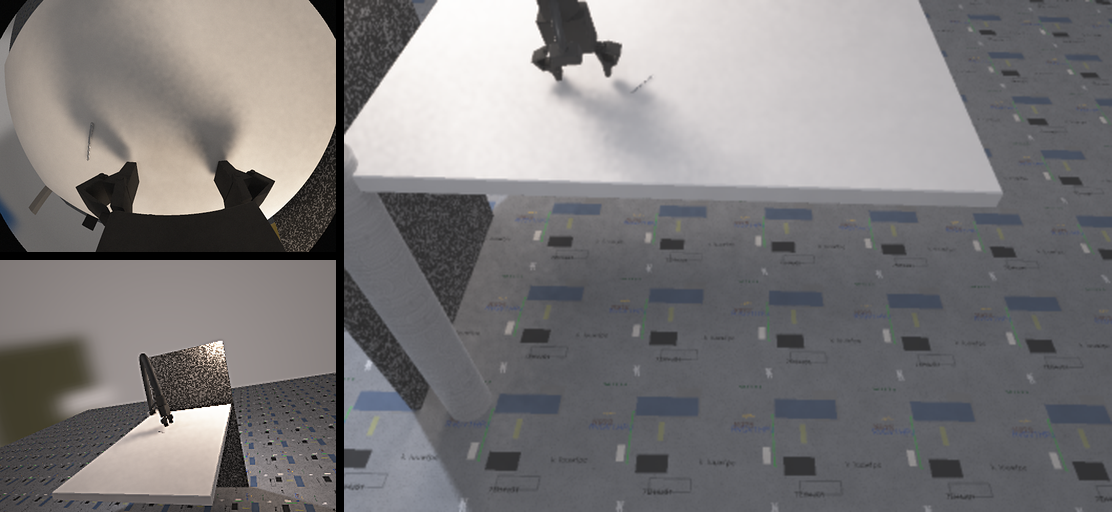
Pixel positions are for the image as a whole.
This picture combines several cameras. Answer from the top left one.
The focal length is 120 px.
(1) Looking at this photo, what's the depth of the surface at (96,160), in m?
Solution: Approximately 0.116 m.
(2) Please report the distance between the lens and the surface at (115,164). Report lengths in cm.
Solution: Approximately 11.3 cm.
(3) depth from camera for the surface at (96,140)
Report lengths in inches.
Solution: Approximately 4.0 in.
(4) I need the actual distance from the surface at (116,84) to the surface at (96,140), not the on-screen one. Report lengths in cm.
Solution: Approximately 6.2 cm.
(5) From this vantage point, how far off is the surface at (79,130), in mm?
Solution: Approximately 101 mm.
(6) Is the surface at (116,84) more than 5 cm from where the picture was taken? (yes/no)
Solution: Yes.
